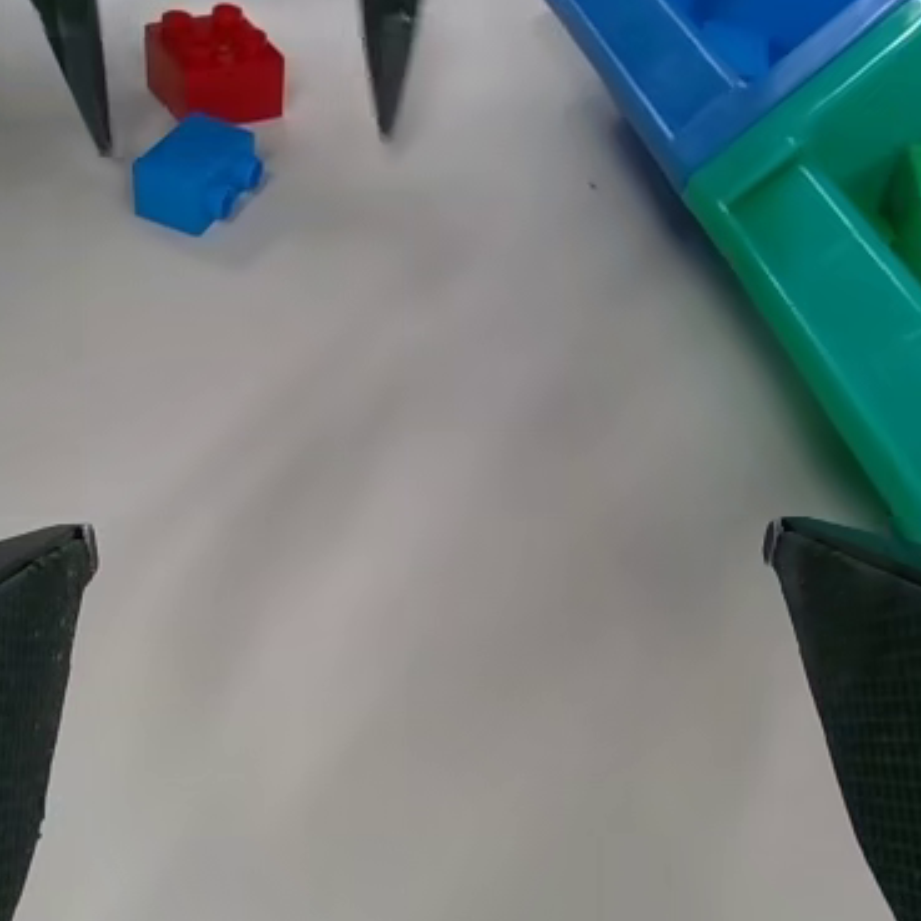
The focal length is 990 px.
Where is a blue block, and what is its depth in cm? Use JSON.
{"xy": [190, 178], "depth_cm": 25.0}
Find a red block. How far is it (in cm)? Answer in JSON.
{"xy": [213, 63], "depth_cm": 27.6}
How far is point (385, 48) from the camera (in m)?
0.26
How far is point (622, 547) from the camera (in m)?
0.21
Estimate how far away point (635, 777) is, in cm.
17.4
